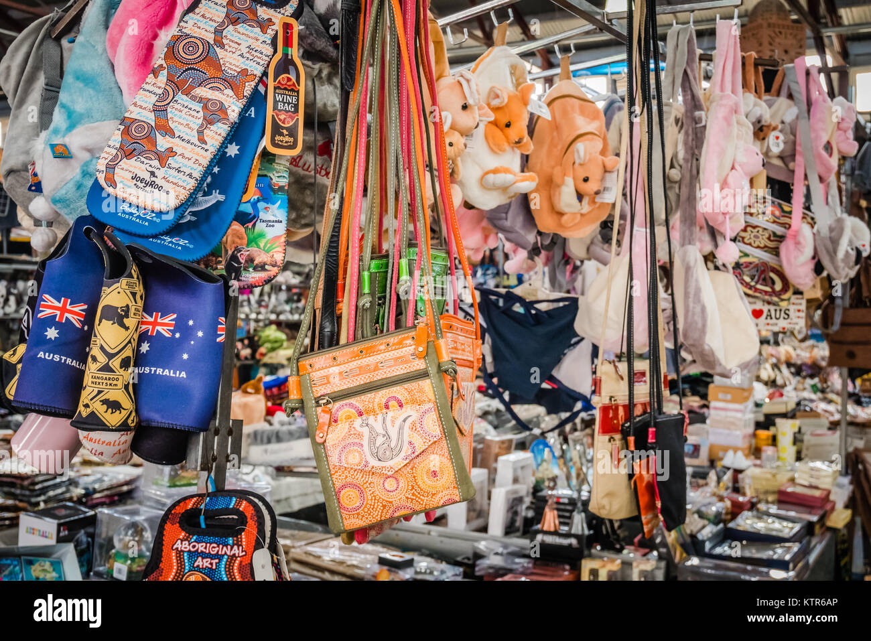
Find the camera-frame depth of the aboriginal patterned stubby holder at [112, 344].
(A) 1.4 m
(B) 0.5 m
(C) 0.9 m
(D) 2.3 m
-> A
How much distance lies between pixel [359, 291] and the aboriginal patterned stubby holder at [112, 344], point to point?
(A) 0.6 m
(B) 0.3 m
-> B
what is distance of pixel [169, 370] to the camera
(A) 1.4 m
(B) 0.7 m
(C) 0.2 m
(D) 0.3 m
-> A
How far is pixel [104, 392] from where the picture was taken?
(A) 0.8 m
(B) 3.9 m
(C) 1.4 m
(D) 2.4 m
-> C
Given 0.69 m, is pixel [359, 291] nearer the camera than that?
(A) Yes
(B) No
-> B
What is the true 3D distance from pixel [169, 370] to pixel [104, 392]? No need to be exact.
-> 0.1 m
